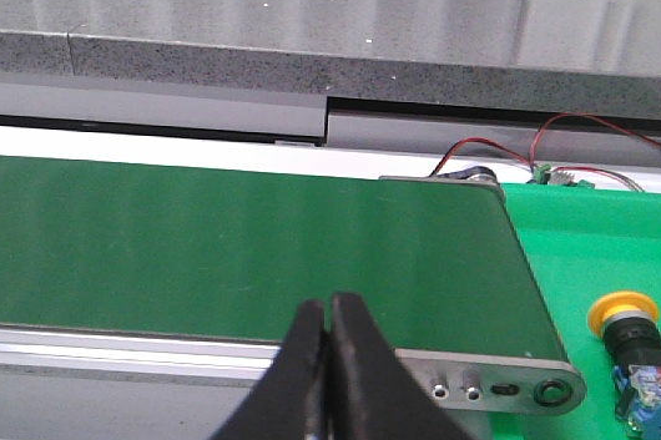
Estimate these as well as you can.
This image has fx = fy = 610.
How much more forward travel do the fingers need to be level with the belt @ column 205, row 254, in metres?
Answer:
0.178 metres.
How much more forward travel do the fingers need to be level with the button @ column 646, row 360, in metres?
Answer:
0.147 metres.
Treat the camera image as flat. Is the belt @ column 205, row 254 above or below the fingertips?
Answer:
The belt @ column 205, row 254 appears above the fingertips in the camera image.
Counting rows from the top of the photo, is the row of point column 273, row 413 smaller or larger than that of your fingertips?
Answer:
The row number is larger for point column 273, row 413.
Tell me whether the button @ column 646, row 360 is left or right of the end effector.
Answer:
Right, that's it.
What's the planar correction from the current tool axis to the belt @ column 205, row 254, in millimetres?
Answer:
To line the gripper up with the belt @ column 205, row 254 in its own frame, it should move 62 millimetres to the left and 73 millimetres down.
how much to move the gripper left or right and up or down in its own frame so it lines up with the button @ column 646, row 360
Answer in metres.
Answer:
Move the gripper 0.153 metres to the right and 0.116 metres down.
